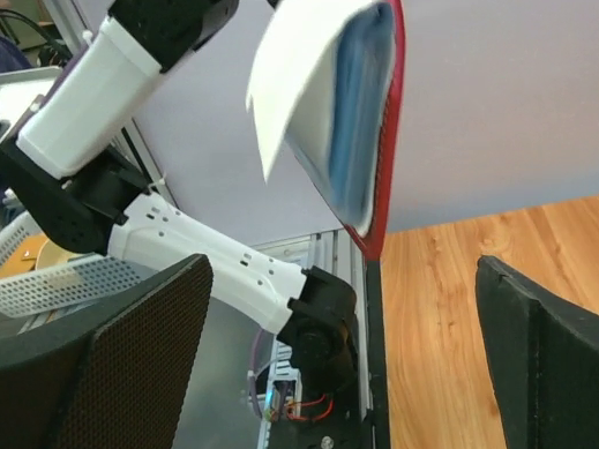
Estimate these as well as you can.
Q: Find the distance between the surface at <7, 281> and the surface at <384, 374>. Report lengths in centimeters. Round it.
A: 61 cm.
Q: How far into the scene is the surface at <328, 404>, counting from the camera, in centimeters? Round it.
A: 57 cm.
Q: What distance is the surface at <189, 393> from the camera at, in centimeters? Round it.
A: 67 cm.
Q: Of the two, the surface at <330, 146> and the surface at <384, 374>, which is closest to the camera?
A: The surface at <330, 146>.
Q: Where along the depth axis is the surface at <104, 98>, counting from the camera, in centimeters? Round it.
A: 41 cm.
